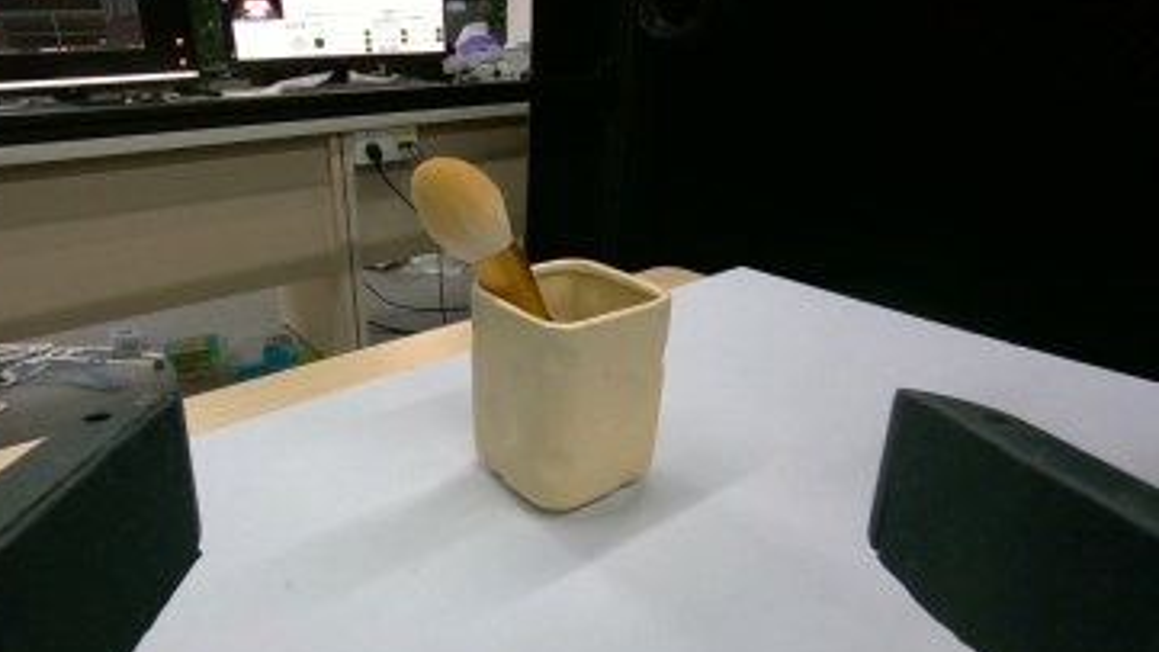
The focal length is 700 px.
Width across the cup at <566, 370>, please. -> 9.6 cm
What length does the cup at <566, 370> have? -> 13.7 cm
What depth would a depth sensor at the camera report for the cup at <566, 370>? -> 31.9 cm
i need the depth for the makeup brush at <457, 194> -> 32.5 cm
